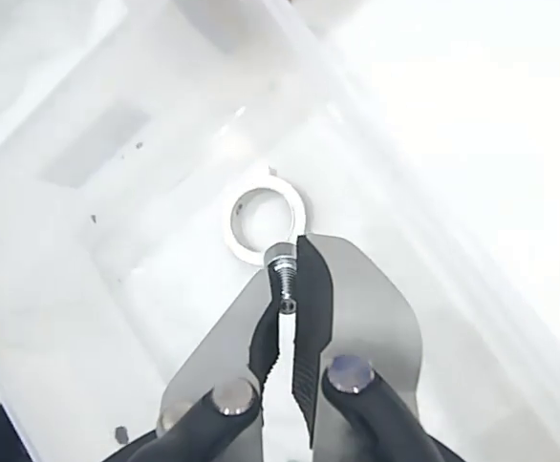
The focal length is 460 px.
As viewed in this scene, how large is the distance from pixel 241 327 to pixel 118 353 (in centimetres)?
21.0

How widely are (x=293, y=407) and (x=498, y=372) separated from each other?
0.114 m

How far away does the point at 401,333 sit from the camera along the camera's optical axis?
96 mm

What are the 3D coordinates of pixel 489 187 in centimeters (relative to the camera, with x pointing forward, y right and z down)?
(23.9, 11.0, -2.0)

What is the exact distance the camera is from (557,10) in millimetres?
235

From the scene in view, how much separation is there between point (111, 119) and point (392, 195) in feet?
0.504

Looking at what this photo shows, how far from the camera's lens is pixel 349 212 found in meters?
0.261

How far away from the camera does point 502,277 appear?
0.234 meters

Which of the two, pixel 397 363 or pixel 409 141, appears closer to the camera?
pixel 397 363

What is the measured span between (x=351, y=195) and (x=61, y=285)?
0.179 m

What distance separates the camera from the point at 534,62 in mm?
237

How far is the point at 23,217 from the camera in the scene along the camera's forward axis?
25.8 centimetres

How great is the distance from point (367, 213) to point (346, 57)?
3.62 inches

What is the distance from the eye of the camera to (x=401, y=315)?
0.098 m

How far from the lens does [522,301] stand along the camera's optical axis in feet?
0.757

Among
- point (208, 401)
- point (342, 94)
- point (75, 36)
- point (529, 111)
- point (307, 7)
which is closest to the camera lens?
point (208, 401)

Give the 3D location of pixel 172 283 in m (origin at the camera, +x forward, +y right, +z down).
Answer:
(0.291, -0.069, 0.037)

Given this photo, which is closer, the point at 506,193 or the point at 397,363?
the point at 397,363

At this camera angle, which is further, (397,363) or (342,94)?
(342,94)

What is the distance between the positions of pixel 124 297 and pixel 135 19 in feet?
0.564

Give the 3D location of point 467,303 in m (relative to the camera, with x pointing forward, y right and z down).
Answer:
(0.238, 0.097, 0.041)

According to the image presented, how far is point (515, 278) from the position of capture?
23.2 cm

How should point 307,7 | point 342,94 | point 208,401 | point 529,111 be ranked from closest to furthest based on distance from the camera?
point 208,401, point 342,94, point 529,111, point 307,7
